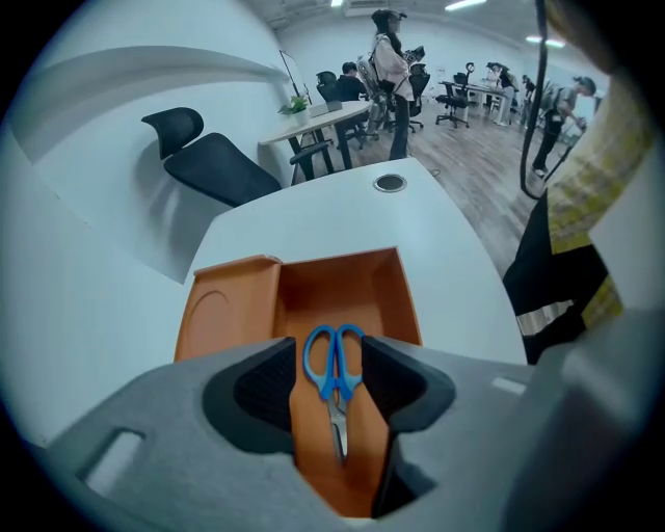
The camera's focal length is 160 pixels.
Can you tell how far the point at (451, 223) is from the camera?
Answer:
About 202 millimeters.
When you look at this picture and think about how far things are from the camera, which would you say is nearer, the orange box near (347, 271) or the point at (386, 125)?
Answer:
The orange box near (347, 271).
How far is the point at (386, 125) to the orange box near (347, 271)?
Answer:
About 3237 millimeters.
